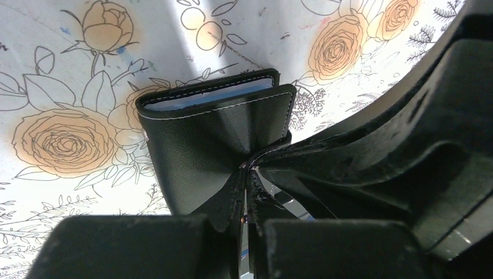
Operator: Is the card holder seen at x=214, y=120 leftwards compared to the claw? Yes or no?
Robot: Yes.
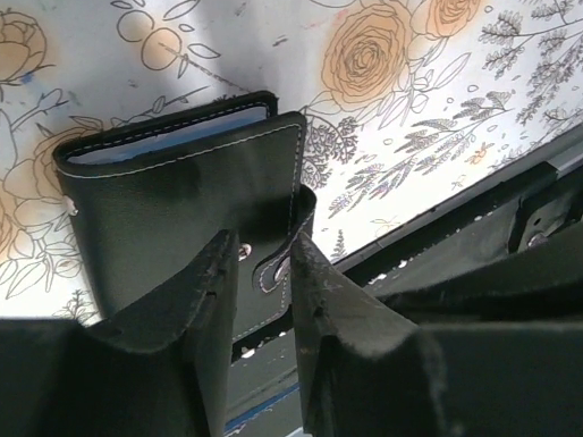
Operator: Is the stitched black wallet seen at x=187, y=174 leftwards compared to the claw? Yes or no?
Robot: Yes.
